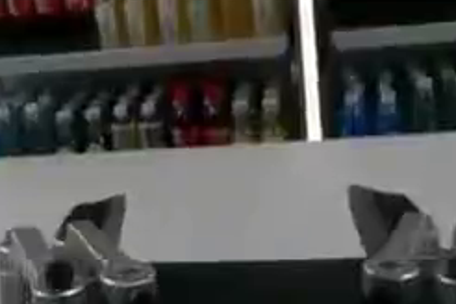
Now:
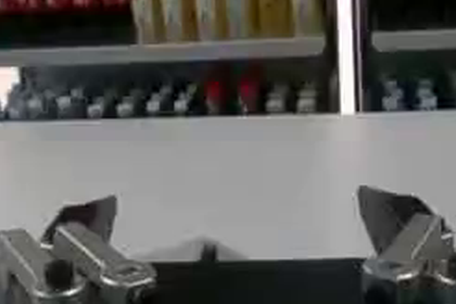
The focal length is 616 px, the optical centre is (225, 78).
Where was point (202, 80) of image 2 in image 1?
[168, 82]
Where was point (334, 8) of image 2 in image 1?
[294, 9]
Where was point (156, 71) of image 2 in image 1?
[122, 74]
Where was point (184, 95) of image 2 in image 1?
[151, 97]
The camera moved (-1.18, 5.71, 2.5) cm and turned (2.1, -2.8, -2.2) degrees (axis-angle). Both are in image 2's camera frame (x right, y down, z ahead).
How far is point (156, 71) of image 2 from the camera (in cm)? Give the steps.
In image 1: (122, 74)
Lens distortion: small
Corrected for the turn = (122, 74) rotated by (-2.1, 2.8, 2.2) degrees = (152, 93)
Shift in y = 93 - 71 = 22 px
Pixels from centre = 93 - 78 = 15 px
Depth = (focal length * move down - pixels from centre * move ahead) / shift = (616 * 5.71 - 15 * 2.5) / 22 = (3517.36 - 37.5) / 22 = 3479.86 / 22 = 158.2 cm
